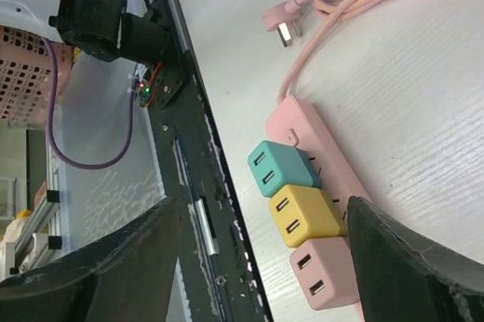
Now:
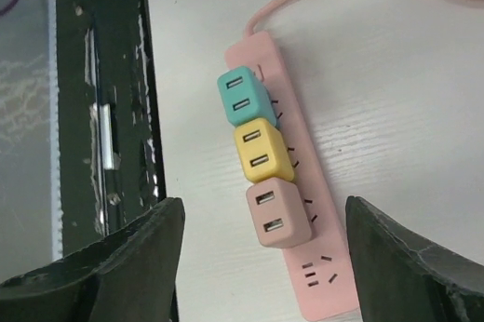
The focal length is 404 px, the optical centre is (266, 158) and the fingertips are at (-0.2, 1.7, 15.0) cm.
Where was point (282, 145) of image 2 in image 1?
[320, 202]
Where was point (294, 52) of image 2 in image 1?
[325, 102]
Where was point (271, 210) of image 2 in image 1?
[313, 273]
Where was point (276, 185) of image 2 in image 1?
[311, 247]
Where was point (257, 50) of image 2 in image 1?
[288, 115]
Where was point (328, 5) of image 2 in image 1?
[342, 46]
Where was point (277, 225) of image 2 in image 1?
[321, 286]
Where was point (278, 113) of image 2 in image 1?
[317, 169]
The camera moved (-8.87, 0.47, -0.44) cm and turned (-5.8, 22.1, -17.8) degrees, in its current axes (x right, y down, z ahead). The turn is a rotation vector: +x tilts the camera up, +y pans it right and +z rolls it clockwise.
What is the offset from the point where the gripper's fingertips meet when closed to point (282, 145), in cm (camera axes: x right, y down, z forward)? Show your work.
Match in image 1: (320, 202)
Lens distortion: small
Without the rotation = (320, 202) rotated by (5.8, -22.1, 17.8) degrees = (154, 152)
Parallax in x = 154 - 282 = -128 px
Pixels from centre = 154 - 266 = -112 px
Depth = (focal length · move right - pixels from centre · move ahead) / parallax = (404 · (-8.87) - (-112) · (-0.44)) / (-128) = (-3583.48 - 49.28) / (-128) = -3632.76 / (-128) = 28.4 cm
Right of the camera = (x - centre x) · depth / focal length = (282 - 266) · 28.4 / 404 = 1.1 cm
Down from the camera = (y - centre y) · depth / focal length = (145 - 158) · 28.4 / 404 = -0.9 cm
From the fingertips = (right, down, depth) - fingertips = (1.1, -0.9, 28.4) - (-0.2, 1.7, 15.0) = (1.3, -2.6, 13.4) cm
Between the fingers? no
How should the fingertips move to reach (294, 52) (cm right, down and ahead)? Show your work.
Match in image 1: (325, 102)
Lens distortion: small
Without the rotation = (325, 102) rotated by (5.8, -22.1, 17.8) degrees = (191, 56)
Parallax in x = 191 - 294 = -103 px
Pixels from centre = 191 - 266 = -75 px
Depth = (focal length · move right - pixels from centre · move ahead) / parallax = (404 · (-8.87) - (-75) · (-0.44)) / (-103) = (-3583.48 - 33) / (-103) = -3616.48 / (-103) = 35.1 cm
Right of the camera = (x - centre x) · depth / focal length = (294 - 266) · 35.1 / 404 = 2.4 cm
Down from the camera = (y - centre y) · depth / focal length = (52 - 158) · 35.1 / 404 = -9.2 cm
From the fingertips = (right, down, depth) - fingertips = (2.4, -9.2, 35.1) - (-0.2, 1.7, 15.0) = (2.6, -10.9, 20.1) cm
Between the fingers? no
